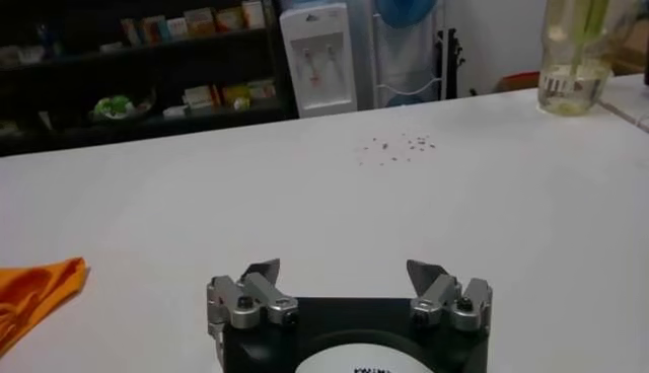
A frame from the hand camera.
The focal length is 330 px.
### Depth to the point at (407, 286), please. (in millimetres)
295

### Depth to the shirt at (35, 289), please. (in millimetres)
352

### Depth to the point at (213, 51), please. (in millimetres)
1874

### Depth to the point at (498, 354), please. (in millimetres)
235

